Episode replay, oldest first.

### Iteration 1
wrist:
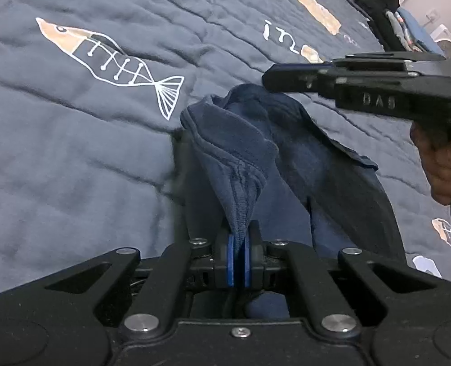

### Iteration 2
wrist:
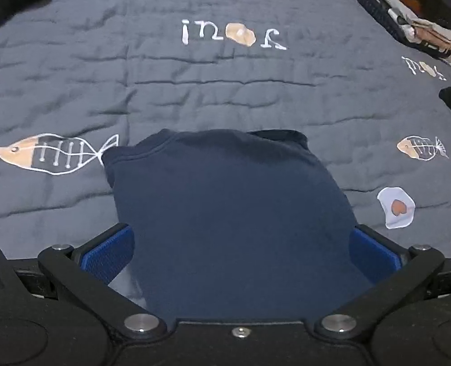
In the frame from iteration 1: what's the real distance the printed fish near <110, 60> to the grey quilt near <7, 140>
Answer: I get 4.5 inches.
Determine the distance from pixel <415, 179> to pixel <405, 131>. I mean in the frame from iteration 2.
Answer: About 4.4 inches apart.
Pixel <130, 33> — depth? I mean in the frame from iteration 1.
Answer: I'd say 10.7 inches.
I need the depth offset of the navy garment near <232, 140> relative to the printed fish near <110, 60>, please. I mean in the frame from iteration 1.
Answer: I'd say -2.9 inches.
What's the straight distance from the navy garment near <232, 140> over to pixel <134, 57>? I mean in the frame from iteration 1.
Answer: Best guess: 5.8 inches.
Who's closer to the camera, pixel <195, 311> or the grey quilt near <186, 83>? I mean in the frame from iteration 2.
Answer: It's pixel <195, 311>.
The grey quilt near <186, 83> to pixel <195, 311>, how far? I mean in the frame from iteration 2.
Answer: Roughly 11.7 inches in a straight line.
